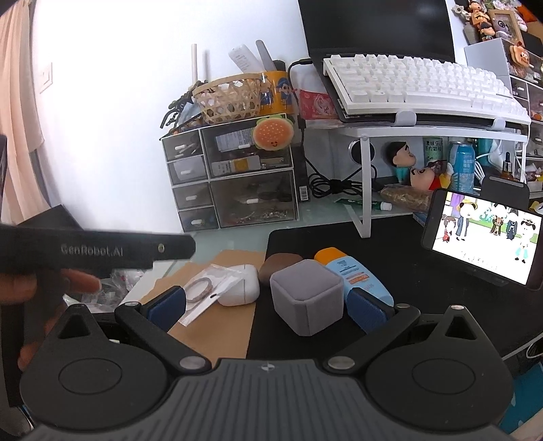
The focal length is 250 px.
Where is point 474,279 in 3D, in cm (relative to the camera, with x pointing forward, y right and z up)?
(20.2, 22.4, -5.5)

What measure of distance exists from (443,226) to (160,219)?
25.01 inches

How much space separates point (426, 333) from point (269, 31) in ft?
1.942

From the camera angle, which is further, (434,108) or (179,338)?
(434,108)

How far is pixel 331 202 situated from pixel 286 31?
1.293ft

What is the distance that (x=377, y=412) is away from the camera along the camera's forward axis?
1.43 inches

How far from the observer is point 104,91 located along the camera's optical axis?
1.634 ft

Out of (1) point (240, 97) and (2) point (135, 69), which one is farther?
(2) point (135, 69)

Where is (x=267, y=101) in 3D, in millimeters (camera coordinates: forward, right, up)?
(423, -1, 233)

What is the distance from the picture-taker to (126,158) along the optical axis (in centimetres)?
57.6

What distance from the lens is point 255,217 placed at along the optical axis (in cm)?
44.9

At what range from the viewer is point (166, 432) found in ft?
0.102

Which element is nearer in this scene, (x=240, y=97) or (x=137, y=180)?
(x=240, y=97)

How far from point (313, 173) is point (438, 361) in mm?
521

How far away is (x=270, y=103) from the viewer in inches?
16.75

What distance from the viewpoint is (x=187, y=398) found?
0.136 feet

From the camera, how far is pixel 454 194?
9.12 inches

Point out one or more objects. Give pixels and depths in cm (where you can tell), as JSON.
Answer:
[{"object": "white earbud case", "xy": [239, 285], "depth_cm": 24.4}, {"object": "grey box", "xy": [307, 293], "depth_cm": 18.9}, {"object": "blue-orange tube", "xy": [353, 273], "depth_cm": 22.8}, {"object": "black mat", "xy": [407, 271], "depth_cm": 24.8}, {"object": "keyboard", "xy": [417, 85], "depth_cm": 25.2}, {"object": "brown pebble-shaped case", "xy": [280, 263]}]
